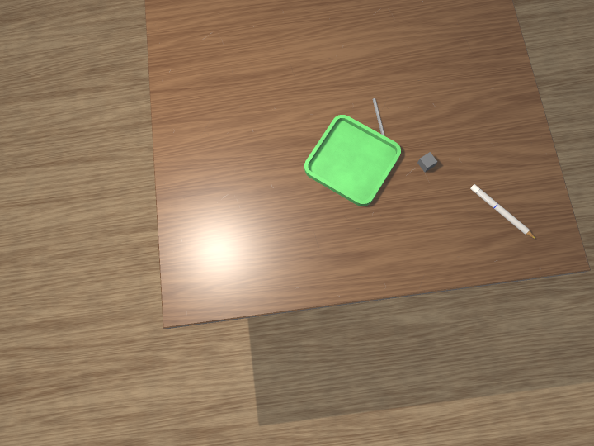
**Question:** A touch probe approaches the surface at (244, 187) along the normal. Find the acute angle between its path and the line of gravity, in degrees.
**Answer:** 0

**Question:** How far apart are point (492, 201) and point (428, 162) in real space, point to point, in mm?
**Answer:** 139

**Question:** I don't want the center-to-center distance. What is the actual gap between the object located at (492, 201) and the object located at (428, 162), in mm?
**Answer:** 79

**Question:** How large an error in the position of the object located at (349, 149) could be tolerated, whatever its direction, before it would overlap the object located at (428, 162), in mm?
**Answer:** 37

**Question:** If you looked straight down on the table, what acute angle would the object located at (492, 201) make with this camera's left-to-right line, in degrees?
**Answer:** 45

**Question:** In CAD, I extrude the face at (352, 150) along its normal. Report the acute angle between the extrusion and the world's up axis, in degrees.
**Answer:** 0

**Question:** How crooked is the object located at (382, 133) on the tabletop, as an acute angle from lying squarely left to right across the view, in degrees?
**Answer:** 79

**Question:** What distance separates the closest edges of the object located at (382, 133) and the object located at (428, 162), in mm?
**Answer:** 85

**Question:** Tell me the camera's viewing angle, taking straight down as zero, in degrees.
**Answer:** 15

